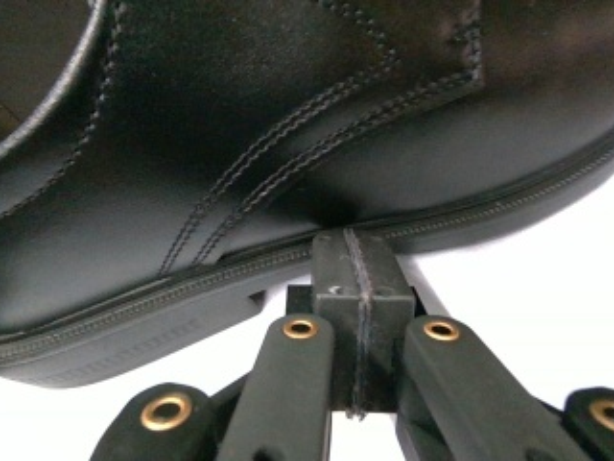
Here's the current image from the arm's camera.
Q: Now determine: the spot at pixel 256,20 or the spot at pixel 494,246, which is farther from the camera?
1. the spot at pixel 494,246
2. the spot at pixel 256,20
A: 1. the spot at pixel 494,246
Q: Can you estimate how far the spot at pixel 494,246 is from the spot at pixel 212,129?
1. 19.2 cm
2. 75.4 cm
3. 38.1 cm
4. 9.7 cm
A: 4. 9.7 cm
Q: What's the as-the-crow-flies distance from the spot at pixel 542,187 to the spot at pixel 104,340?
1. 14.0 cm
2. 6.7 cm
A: 1. 14.0 cm
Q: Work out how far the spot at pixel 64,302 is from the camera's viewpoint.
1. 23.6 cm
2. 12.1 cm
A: 2. 12.1 cm
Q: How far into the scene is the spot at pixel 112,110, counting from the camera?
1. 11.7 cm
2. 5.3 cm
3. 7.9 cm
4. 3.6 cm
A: 3. 7.9 cm
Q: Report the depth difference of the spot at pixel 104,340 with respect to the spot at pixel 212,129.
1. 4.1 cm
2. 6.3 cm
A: 1. 4.1 cm
